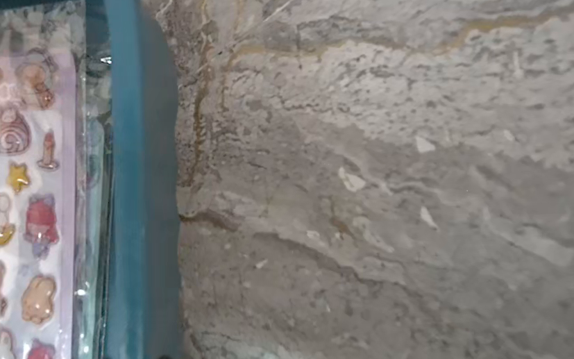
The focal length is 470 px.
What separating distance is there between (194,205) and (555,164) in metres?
0.090

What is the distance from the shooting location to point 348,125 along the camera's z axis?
14.0 cm

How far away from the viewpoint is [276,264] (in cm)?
14.4

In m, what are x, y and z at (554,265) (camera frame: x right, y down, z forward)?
(0.059, 0.018, 0.137)

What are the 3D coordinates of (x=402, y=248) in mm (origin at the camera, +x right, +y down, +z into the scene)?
(27, 16, 140)

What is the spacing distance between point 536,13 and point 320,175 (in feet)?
0.207

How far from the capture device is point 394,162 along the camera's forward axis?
13.9cm

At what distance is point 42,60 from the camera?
137 mm

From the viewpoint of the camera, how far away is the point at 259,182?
14.3 cm

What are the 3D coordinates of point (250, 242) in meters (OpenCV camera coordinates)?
(-0.012, 0.017, 0.144)

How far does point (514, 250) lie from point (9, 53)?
155 mm

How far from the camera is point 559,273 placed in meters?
0.138

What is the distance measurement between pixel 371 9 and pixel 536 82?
0.041 m

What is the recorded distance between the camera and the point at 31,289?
0.138 m

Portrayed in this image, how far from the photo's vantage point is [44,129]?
13.7cm

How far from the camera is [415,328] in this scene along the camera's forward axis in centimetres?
14.1

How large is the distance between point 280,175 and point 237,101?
0.024 meters
